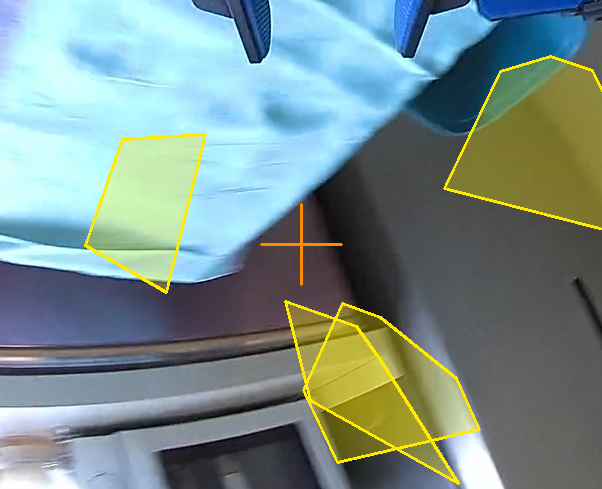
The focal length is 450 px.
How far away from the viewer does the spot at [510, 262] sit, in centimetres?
80.6cm
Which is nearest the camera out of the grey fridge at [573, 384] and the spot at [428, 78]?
The spot at [428, 78]
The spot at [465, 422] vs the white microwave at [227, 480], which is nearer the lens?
The spot at [465, 422]
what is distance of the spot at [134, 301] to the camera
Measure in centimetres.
56.6cm
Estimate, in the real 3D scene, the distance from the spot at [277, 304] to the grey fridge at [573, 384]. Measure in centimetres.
56.0cm
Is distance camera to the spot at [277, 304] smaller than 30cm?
No
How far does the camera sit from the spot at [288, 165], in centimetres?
30.7cm
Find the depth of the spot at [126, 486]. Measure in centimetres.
60.1cm
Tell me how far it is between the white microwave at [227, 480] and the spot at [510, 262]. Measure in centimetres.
64.6cm
